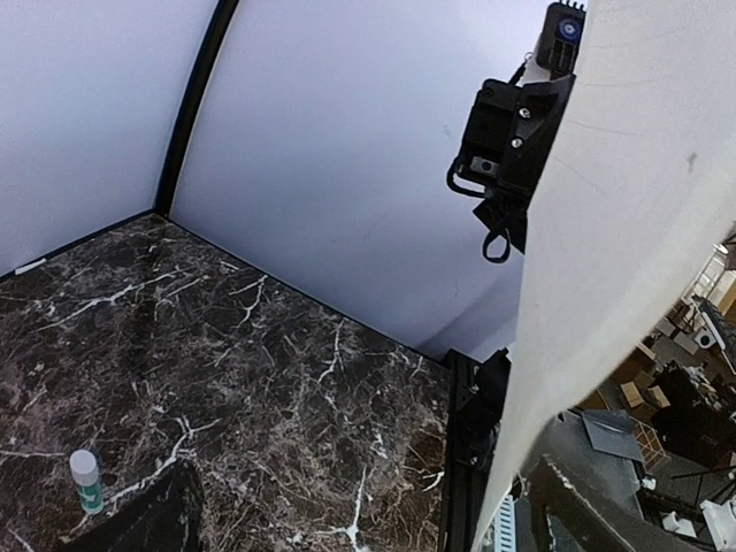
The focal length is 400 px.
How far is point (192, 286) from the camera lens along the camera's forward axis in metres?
0.633

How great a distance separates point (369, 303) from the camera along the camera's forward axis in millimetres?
818

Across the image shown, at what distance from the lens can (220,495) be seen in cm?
35.8

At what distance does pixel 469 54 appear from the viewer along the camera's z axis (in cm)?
59.5

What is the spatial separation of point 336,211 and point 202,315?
326 mm

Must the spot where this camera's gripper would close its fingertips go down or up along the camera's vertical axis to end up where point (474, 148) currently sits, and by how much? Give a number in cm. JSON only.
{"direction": "up", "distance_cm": 13.8}

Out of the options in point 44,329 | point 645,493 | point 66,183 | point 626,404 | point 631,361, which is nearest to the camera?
point 44,329

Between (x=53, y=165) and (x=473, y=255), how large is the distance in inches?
29.59

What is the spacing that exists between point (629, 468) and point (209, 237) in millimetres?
1109

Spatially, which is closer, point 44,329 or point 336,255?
point 44,329

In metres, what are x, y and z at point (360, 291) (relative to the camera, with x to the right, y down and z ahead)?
(0.004, 0.028, 0.813)

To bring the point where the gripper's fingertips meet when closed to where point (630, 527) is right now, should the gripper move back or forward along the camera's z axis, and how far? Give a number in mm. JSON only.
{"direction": "back", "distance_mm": 40}

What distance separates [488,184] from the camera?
23.8 centimetres

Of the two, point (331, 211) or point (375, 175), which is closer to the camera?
point (375, 175)

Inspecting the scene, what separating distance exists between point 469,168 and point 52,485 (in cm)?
46.2

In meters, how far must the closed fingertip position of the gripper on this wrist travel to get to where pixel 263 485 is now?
0.367

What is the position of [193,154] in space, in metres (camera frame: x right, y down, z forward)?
(-0.360, -0.268, 0.783)

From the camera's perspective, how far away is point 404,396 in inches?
24.93

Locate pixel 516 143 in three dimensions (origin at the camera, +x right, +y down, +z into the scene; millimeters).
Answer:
(96, -82, 218)

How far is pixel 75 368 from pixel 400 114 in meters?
0.646

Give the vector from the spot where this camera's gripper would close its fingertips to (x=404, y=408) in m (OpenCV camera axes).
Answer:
(0.070, 0.155, 0.513)

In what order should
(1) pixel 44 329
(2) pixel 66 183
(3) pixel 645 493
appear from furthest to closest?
1. (3) pixel 645 493
2. (2) pixel 66 183
3. (1) pixel 44 329

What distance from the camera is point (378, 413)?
575 mm

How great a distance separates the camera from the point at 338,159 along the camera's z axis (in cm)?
72.1

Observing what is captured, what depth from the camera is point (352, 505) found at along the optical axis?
417 millimetres

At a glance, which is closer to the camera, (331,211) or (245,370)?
(245,370)

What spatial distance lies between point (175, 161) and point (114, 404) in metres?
0.575
